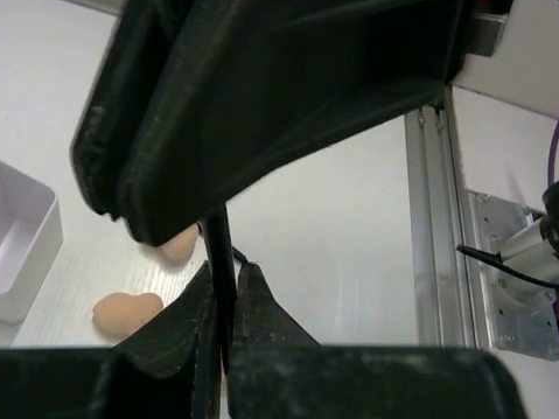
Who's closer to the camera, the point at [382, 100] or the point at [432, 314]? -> point at [382, 100]
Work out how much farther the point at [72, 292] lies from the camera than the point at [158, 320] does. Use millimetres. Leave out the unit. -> 293
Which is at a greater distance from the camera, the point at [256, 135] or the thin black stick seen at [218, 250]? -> thin black stick seen at [218, 250]
